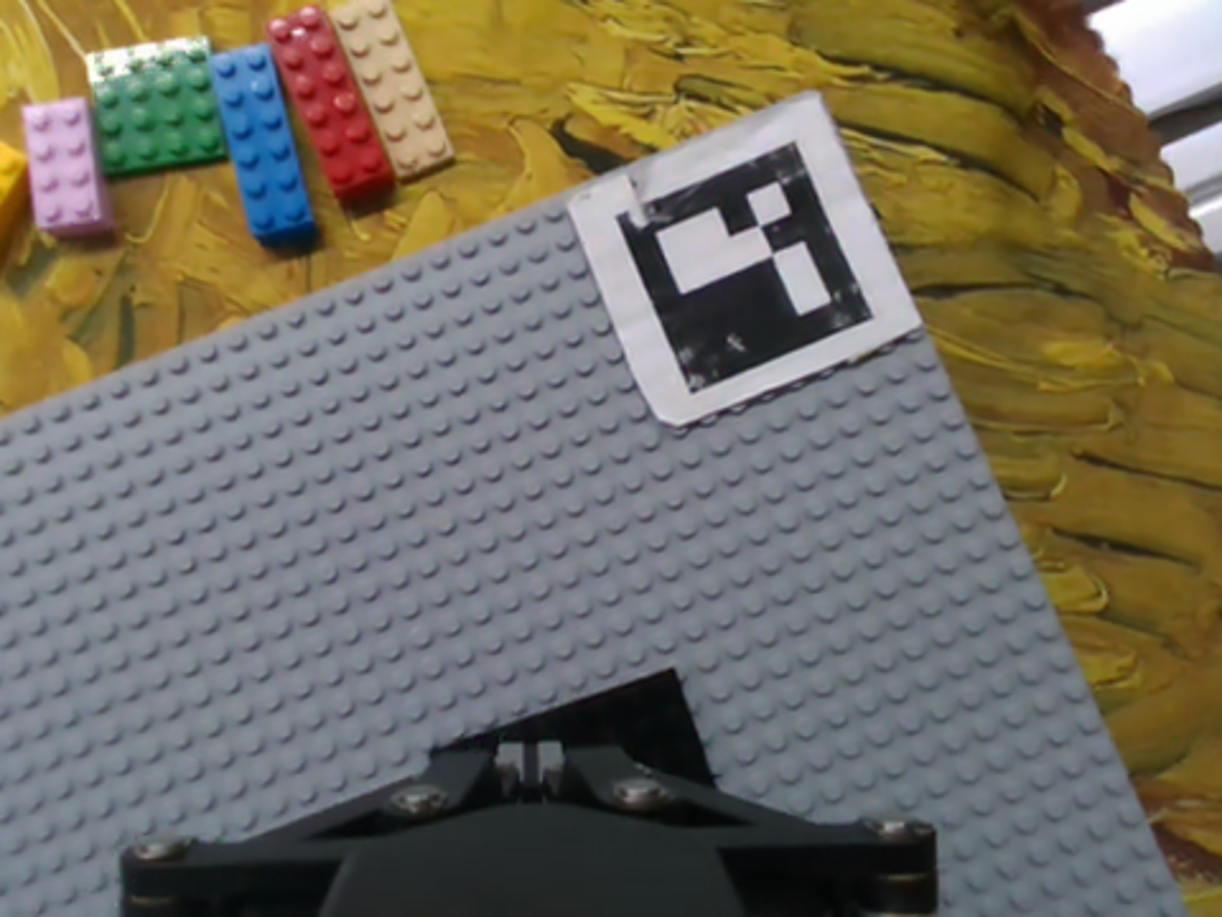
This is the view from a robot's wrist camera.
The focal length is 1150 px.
**To pick up the pink brick seen at (62, 166), how wide is it across, in m? Digits only.**
0.017

**Along the viewing direction, how far away is the blue brick seen at (260, 146), in m? Digits only.**
0.288

